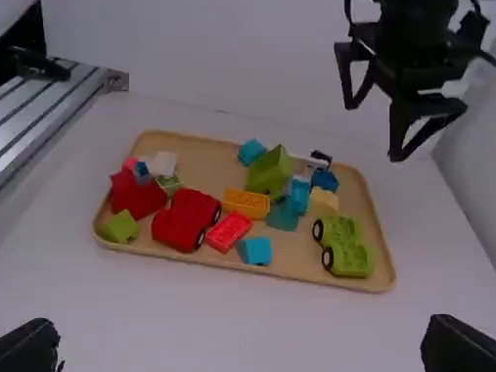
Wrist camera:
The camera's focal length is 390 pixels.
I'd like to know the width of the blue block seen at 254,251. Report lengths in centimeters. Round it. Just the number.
4
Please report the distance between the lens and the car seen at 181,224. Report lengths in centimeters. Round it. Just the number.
46
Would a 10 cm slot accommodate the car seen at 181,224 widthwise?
Yes
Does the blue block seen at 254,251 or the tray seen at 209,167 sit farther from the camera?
tray
